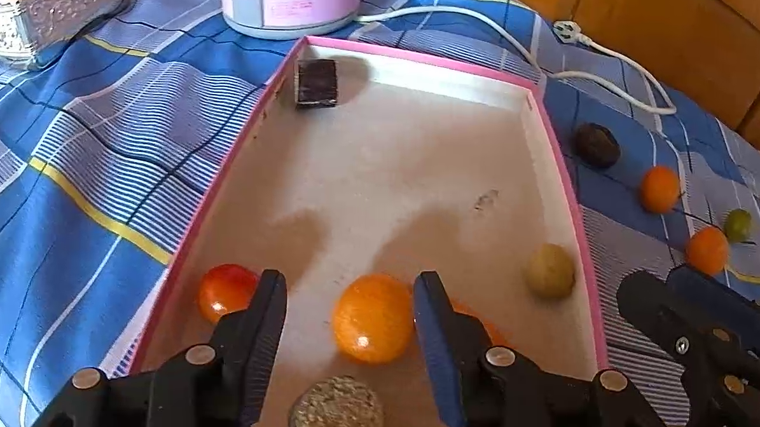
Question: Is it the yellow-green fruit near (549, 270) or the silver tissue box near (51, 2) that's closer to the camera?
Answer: yellow-green fruit

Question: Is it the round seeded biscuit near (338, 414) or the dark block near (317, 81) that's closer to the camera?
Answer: round seeded biscuit

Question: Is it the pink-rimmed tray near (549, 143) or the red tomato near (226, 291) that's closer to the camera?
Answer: red tomato

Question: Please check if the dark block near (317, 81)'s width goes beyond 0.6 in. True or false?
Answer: True

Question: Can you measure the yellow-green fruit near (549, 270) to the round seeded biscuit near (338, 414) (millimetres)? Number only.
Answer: 122

